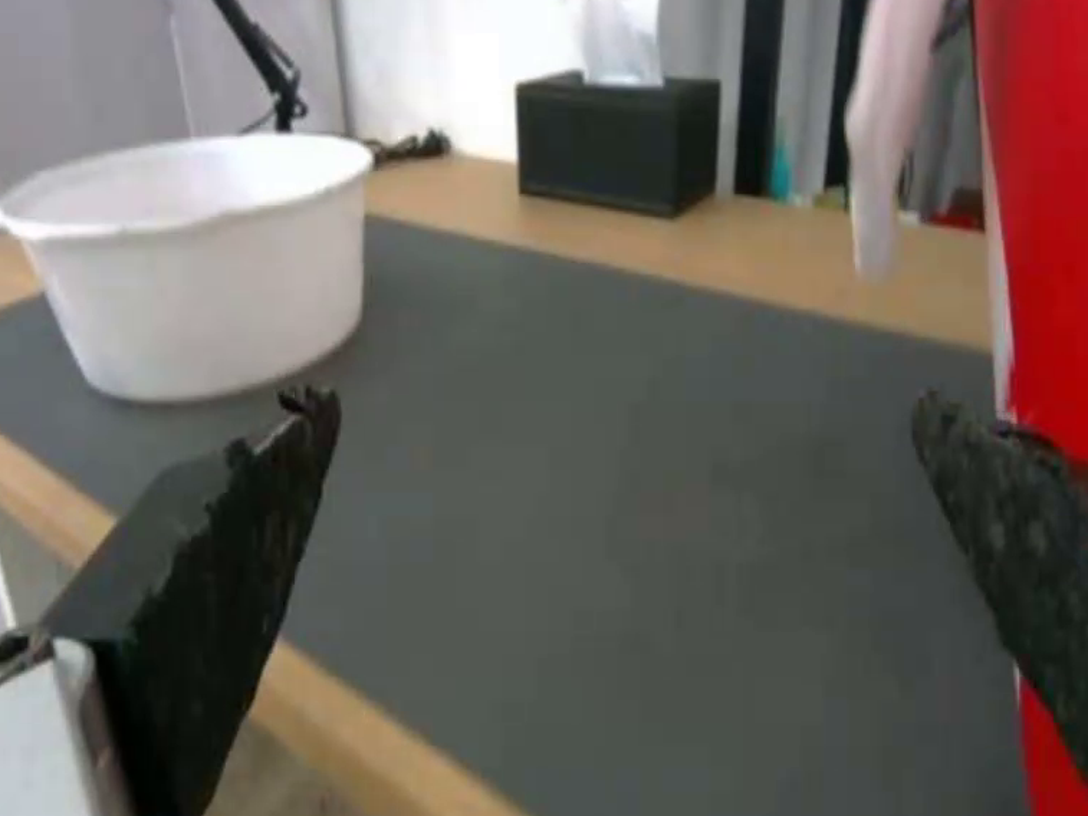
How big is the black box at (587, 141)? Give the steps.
True size ≈ 22.3 cm
Edges: (518, 138), (716, 149)
Size in the image = √((716 − 518)² + (149 − 138)²) = 198 px
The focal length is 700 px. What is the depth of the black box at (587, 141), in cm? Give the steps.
Depth = focal length × true size / size in the image = 700 × 22.3 / 198 = 78.8 cm
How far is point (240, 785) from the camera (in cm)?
114.0
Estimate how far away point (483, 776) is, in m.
0.246
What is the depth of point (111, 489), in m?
0.383
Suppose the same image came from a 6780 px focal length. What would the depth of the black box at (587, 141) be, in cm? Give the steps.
Depth = focal length × true size / size in the image = 6780 × 22.3 / 198 = 763.6 cm
